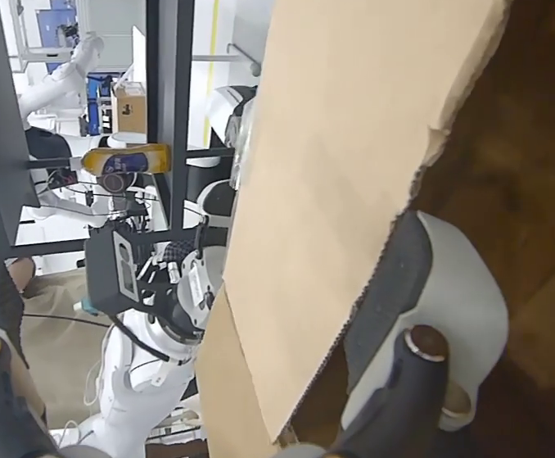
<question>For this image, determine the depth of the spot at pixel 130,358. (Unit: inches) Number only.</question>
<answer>17.2</answer>
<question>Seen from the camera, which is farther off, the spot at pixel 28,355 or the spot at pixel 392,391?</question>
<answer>spot at pixel 28,355</answer>
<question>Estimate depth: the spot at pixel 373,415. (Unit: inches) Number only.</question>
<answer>2.9</answer>
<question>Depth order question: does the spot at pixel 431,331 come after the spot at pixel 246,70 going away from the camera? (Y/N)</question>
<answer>N.</answer>
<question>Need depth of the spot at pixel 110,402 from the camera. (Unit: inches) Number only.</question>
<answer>18.2</answer>
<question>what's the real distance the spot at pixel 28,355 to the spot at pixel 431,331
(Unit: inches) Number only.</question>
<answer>35.9</answer>
